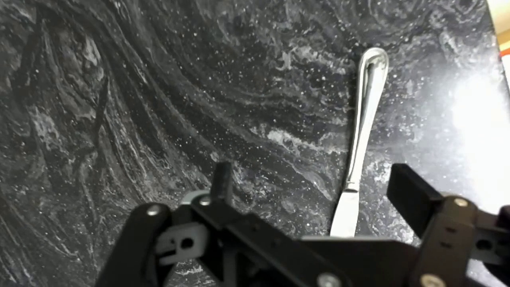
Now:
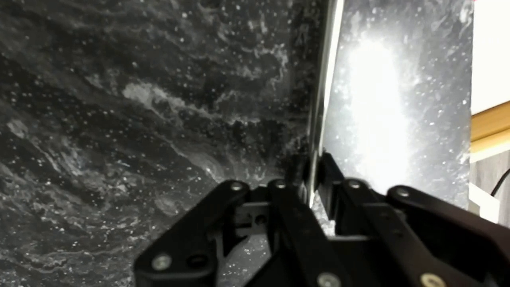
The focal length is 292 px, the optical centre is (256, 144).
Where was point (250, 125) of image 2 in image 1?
[341, 153]
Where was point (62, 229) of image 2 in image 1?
hidden
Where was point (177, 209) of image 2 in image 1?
[295, 209]
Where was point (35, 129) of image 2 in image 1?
[222, 157]
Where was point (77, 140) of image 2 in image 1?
[242, 163]
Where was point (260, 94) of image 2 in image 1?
[348, 134]
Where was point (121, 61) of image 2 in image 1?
[268, 119]
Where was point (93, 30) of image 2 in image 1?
[255, 104]
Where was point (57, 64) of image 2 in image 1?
[237, 122]
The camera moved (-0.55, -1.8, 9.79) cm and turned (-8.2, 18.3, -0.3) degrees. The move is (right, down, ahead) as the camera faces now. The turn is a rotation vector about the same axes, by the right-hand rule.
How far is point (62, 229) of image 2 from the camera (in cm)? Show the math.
Same point in image 1: hidden, so can't triangulate
Estimated depth ≈ 16.4 cm
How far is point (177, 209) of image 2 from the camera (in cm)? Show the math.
Same point in image 1: (295, 209)
Lens distortion: small
With the camera's turn undone = (295, 209) rotated by (8.2, -18.3, 0.3) degrees = (201, 166)
Disparity in y = 166 - 209 = -43 px
Pixels from centre = 166 - 144 = 22 px
Depth = (focal length · move down - pixels from centre · move ahead) / disparity = (292 · (-1.8) - 22 · 9.79) / (-43) = (-525.6 - 215.38) / (-43) = -740.98 / (-43) = 17.2 cm
